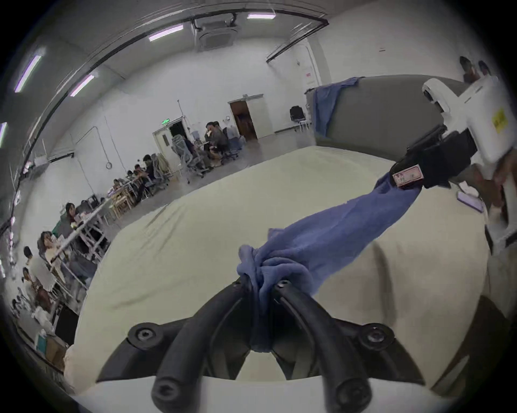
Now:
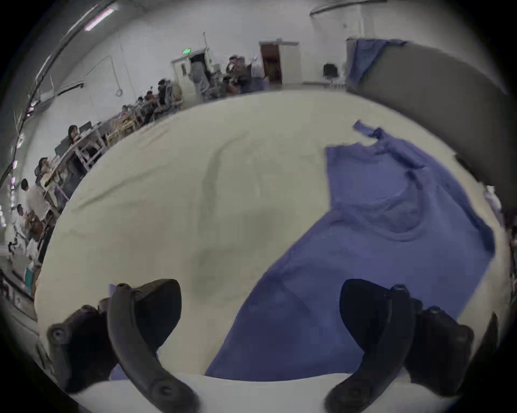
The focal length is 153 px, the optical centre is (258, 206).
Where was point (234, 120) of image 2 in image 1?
[234, 228]
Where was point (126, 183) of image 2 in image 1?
[163, 292]
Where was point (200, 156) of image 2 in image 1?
[222, 274]
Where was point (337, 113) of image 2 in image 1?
[311, 203]
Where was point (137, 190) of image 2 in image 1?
[180, 302]
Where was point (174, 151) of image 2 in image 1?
[196, 264]
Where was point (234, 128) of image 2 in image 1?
[237, 240]
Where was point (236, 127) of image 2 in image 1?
[238, 239]
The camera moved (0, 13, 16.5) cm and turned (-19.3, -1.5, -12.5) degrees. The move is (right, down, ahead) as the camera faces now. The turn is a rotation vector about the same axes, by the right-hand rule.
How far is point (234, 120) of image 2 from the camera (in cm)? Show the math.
Match in image 1: (234, 228)
Lens distortion: too large to triangulate
Estimated depth: about 42.2 cm
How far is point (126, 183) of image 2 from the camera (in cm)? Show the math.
Match in image 1: (163, 292)
Lens distortion: too large to triangulate
Estimated depth: about 30.4 cm
